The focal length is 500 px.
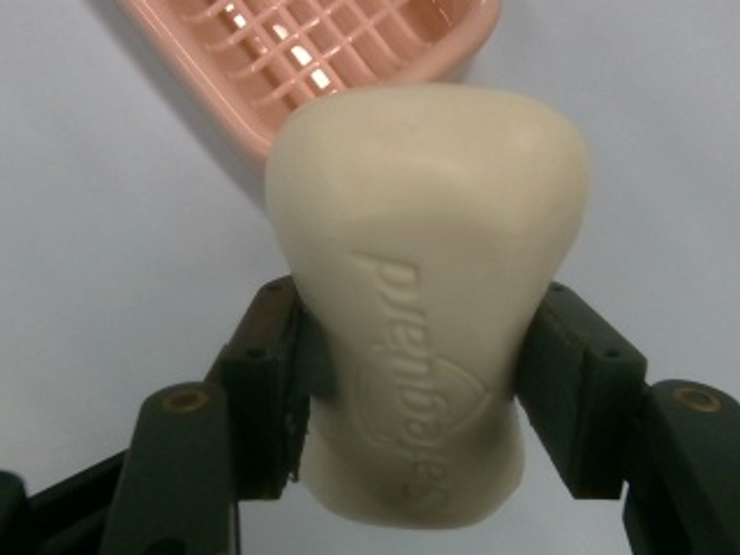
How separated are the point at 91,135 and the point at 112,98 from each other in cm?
1.3

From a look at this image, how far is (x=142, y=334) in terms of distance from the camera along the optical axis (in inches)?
6.28

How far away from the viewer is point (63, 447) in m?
0.16

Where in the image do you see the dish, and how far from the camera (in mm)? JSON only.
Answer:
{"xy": [315, 54], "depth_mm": 150}

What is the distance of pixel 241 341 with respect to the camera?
0.251 ft

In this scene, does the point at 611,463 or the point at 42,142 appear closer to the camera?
the point at 611,463

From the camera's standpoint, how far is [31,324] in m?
0.16

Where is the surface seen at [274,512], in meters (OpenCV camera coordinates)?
(-0.032, 0.078, 0.167)

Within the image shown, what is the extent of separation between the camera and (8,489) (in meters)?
0.06

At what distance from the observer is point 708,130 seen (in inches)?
6.98

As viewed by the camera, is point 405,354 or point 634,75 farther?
point 634,75

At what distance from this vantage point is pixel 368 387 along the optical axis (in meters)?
0.09

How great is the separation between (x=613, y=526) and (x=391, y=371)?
0.15 metres

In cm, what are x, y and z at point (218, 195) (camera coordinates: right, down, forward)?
(-4.8, -2.6, 16.0)

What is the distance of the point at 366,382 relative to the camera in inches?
3.40

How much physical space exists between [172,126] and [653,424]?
15.1 centimetres

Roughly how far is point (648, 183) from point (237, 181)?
0.14 m

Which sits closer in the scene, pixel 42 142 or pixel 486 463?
pixel 486 463
